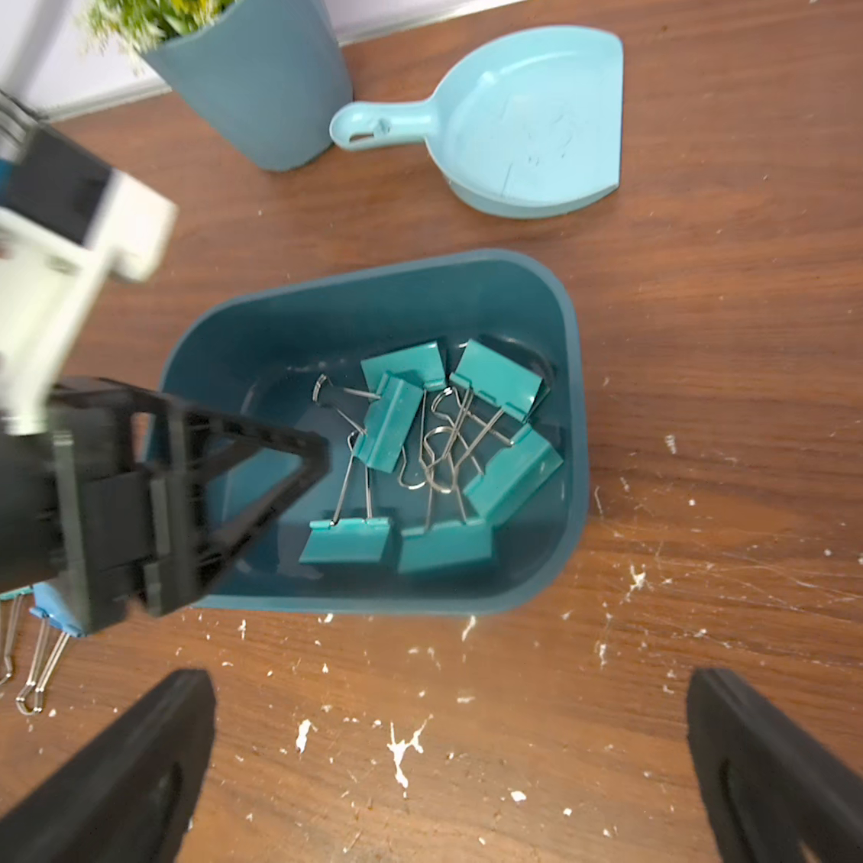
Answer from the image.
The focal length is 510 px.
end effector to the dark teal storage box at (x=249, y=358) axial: 26.2 cm.
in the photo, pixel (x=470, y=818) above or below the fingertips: Below.
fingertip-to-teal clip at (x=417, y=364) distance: 23.3 cm.
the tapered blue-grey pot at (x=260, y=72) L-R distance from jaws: Left 11.4 cm.
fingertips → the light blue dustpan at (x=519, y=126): 37.4 cm.
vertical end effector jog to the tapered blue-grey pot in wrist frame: Up 12.2 cm.
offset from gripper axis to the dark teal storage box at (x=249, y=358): Left 11.8 cm; down 4.1 cm.
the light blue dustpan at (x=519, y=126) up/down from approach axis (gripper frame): Up 9.1 cm.
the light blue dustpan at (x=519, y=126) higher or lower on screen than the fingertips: Higher.
